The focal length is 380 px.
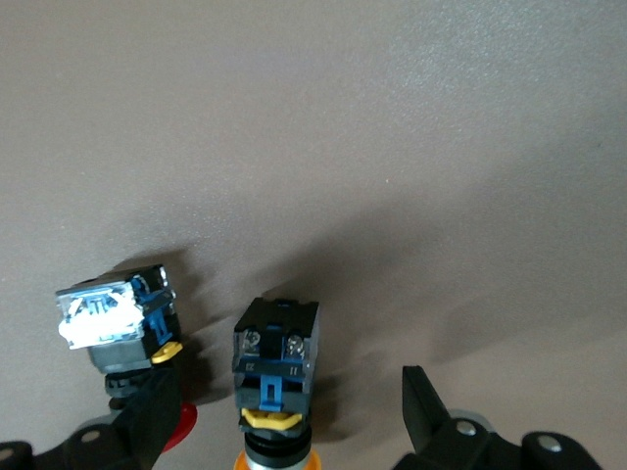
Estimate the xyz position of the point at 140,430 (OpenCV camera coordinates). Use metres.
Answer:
(-0.054, 0.060, 0.117)

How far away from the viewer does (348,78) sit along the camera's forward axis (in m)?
0.149

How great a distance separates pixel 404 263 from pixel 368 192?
0.034 m

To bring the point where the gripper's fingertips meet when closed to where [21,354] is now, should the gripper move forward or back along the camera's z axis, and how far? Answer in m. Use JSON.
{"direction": "forward", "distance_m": 0.032}

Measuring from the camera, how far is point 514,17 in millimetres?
138

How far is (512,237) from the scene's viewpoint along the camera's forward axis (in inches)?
6.11

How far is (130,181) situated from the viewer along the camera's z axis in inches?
6.64

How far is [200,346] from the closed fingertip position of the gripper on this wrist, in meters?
0.049

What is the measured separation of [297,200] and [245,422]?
0.300ft

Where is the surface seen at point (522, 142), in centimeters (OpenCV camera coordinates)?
(8.1, -3.7, 14.7)

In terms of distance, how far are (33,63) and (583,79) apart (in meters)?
0.223

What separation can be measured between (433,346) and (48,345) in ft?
0.627

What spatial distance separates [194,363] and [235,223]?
7.4 cm

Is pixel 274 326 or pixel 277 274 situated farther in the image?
pixel 277 274

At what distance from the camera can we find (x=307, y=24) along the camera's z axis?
0.147m

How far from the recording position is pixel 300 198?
0.531 feet

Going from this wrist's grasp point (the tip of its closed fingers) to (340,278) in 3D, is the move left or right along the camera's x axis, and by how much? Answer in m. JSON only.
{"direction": "right", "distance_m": 0.022}

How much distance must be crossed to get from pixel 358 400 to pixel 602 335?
4.33 inches

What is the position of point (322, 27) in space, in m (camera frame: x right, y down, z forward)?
(0.003, -0.081, 0.146)

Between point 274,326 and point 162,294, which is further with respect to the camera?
point 162,294

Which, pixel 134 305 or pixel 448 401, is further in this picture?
pixel 448 401

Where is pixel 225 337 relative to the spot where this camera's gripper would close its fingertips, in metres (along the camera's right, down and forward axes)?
(-0.032, -0.012, 0.016)

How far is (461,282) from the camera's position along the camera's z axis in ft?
0.530

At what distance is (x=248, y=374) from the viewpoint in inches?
5.62

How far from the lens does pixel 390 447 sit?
18.3cm
